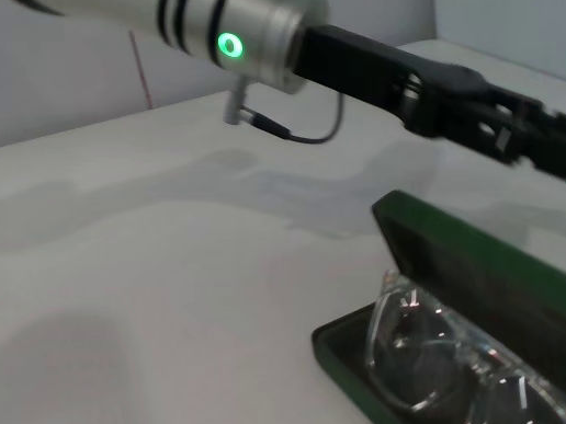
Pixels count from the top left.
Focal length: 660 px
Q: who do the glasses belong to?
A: I can't tell who owns them from the photo.
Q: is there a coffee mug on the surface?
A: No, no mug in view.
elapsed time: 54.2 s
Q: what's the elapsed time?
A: 54.2 s
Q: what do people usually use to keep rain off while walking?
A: An umbrella
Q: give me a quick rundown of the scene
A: An open green case holding a pair of clear-framed glasses sits on a white surface at the lower right. Above it, a whitish robot arm part with a glowing green ring and a black attachment reaches across the top. Pale walls or panels are in the background.
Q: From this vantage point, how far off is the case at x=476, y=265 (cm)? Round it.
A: about 27 cm
